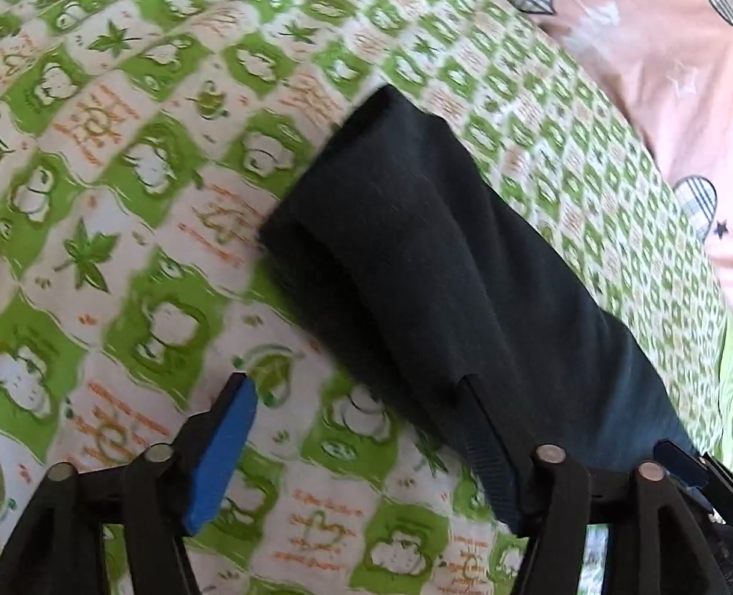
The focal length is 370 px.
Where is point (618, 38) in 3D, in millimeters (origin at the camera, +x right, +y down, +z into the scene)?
(371, -368, 342)

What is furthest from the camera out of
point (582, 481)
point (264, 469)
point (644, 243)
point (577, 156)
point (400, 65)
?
point (644, 243)

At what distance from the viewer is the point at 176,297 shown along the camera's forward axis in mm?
124

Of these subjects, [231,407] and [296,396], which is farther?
[296,396]

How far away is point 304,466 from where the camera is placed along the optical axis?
127mm

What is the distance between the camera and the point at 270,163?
0.163m

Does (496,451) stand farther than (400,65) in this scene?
No

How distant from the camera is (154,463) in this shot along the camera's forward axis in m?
0.068

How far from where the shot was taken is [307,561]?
114 mm

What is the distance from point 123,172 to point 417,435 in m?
0.167

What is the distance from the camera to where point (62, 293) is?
9.9 cm

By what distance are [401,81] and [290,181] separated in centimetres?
13.9

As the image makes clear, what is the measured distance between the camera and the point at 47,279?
9.6 cm

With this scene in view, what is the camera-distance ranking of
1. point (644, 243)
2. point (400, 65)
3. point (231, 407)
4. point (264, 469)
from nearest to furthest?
1. point (231, 407)
2. point (264, 469)
3. point (400, 65)
4. point (644, 243)

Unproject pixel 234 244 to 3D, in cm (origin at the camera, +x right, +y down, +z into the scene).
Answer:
(-5.3, -2.1, 14.2)

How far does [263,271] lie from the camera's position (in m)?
0.145

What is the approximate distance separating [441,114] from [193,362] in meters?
0.235

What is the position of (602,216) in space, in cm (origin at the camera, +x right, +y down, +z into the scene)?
(27.0, -8.9, 35.2)

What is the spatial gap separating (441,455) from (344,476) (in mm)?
50

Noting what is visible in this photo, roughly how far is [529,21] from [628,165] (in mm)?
248

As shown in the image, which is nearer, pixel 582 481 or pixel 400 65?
pixel 582 481

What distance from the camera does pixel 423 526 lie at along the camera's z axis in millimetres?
138

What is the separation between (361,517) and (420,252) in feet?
0.350
